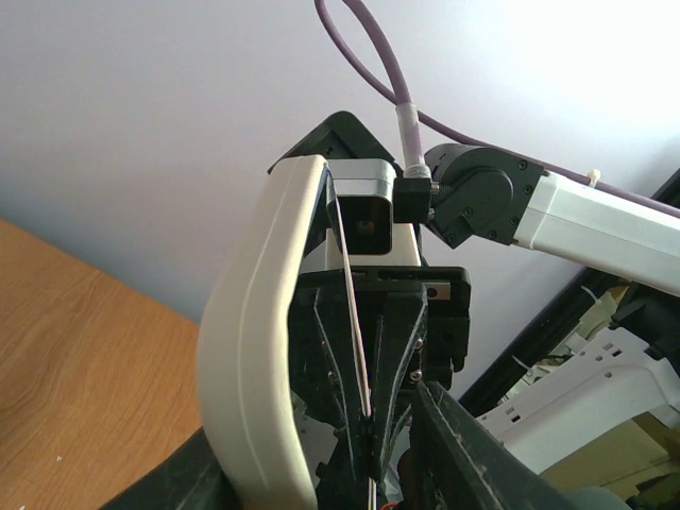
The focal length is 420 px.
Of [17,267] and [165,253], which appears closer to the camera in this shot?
[17,267]

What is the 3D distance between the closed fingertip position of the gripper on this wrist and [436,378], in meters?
0.143

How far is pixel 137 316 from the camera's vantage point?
51.2 centimetres

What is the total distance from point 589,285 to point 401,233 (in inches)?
23.09

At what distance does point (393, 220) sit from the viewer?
186 millimetres

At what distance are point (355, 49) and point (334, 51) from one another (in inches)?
1.08

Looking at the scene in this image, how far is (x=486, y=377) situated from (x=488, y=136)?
40.4 cm

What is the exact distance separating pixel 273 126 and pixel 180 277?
0.843 ft

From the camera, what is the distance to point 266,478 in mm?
62

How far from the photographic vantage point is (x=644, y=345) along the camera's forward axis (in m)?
0.349

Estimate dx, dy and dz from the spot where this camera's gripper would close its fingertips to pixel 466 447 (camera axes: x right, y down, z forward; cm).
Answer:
(1.9, -0.6, -3.2)

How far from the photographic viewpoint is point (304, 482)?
0.064 metres

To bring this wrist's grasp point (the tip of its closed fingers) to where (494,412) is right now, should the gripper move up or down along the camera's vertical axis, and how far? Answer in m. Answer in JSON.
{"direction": "down", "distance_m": 0.117}

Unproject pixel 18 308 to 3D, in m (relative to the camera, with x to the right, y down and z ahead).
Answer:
(-0.312, 0.051, 0.403)

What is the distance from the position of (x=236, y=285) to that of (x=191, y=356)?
49.1cm

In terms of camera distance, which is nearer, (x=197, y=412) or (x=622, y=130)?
(x=197, y=412)

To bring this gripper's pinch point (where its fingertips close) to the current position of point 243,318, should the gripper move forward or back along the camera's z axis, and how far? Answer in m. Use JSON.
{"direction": "back", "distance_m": 0.031}

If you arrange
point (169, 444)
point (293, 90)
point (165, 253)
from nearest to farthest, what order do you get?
point (169, 444)
point (293, 90)
point (165, 253)

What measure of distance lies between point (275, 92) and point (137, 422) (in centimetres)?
41.4

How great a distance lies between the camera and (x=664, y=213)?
1.020ft

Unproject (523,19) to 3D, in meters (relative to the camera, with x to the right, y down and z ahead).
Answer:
(0.242, -0.306, 0.532)

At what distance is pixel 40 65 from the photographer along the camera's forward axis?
49.2 cm

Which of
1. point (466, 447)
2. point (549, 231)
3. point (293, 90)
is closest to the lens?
point (466, 447)

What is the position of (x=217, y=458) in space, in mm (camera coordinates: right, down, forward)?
(-18, 30, 61)

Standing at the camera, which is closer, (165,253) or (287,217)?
(287,217)

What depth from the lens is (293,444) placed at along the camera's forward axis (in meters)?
0.062

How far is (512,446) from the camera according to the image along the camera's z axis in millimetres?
363
